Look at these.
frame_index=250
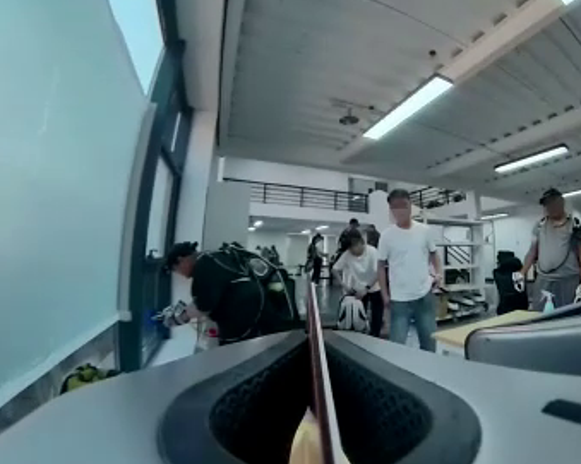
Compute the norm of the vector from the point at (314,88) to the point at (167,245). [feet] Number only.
6.7
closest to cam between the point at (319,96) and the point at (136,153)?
point at (136,153)
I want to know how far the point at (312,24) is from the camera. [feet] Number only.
5.2
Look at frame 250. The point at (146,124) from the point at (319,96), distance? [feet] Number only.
6.0
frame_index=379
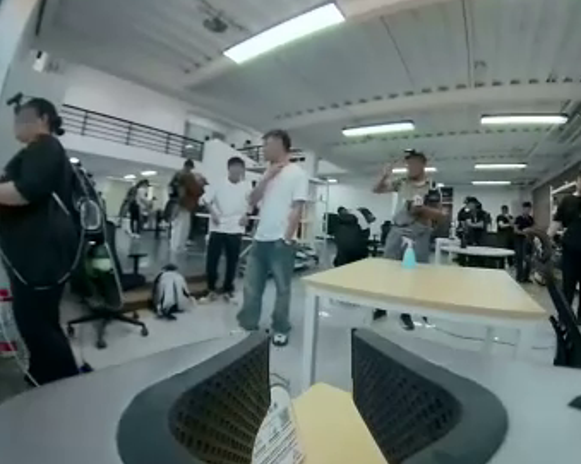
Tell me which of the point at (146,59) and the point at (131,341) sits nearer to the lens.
point at (131,341)
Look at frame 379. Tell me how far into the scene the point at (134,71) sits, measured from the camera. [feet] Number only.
8.3
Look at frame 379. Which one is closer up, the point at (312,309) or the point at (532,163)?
point at (312,309)
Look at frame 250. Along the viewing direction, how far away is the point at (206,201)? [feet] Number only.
7.7
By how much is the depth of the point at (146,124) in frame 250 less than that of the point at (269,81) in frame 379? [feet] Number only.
5.7
